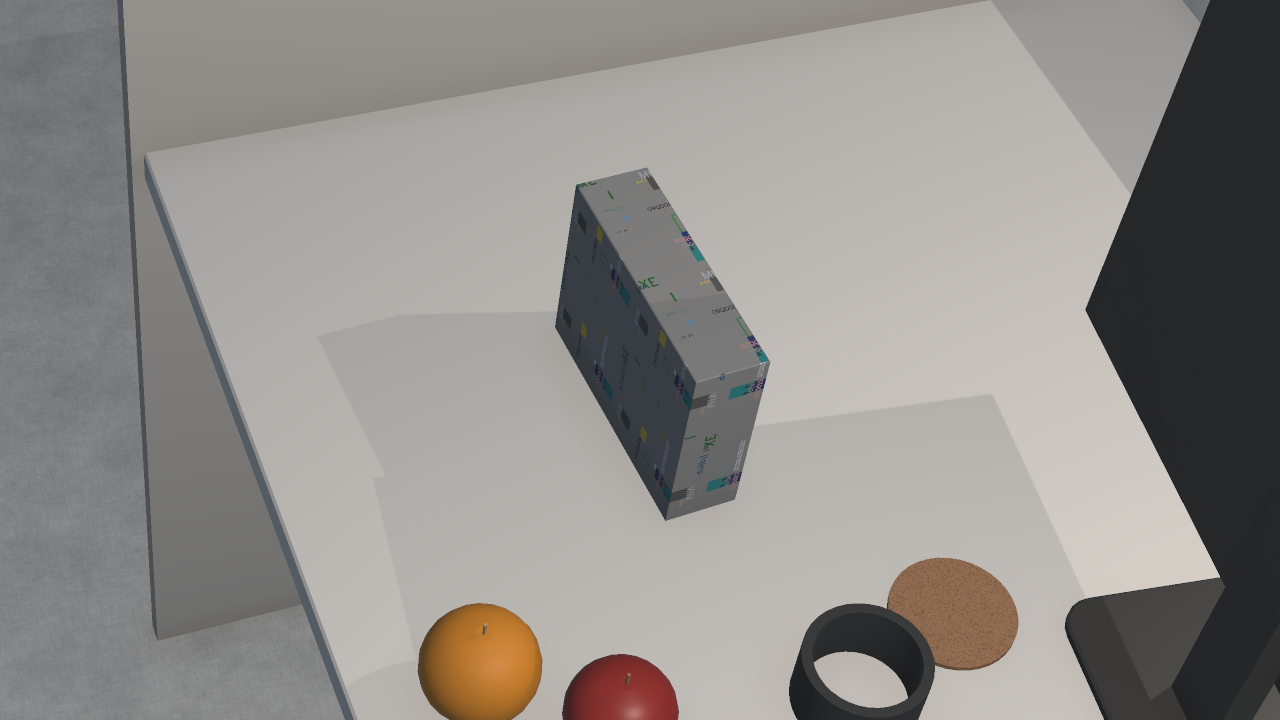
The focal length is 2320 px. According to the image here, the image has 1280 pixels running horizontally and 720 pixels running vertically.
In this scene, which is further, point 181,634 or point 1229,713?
point 181,634

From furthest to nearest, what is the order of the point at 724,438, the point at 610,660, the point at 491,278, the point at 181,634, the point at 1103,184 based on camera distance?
the point at 181,634 > the point at 1103,184 > the point at 491,278 > the point at 724,438 > the point at 610,660

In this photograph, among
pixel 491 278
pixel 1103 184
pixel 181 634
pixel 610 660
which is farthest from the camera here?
pixel 181 634

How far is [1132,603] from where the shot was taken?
1.66 m

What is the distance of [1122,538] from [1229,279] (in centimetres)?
26.3

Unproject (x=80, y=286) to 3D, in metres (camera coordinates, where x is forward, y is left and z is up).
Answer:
(2.655, 0.641, 0.084)

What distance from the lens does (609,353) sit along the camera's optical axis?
1.69 m

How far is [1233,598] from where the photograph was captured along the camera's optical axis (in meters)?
1.52

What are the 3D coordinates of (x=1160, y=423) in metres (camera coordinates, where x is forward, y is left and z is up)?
(1.647, -0.370, -0.045)

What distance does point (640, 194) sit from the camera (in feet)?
5.46

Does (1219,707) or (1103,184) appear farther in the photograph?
(1103,184)

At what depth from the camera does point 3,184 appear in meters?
2.74

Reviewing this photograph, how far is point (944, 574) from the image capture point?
1.67 metres

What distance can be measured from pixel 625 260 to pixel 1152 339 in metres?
0.38

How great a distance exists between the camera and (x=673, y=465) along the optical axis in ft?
5.35

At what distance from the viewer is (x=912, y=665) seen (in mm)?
1584

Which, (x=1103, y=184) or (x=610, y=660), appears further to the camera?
(x=1103, y=184)

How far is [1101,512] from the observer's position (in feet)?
5.67

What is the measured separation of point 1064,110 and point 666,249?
54.2 cm

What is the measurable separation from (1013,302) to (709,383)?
1.296ft

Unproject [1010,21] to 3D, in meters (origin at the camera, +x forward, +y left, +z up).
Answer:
(2.091, -0.334, 0.305)

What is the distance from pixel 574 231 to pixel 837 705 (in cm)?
40.1

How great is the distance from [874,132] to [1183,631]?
535 mm
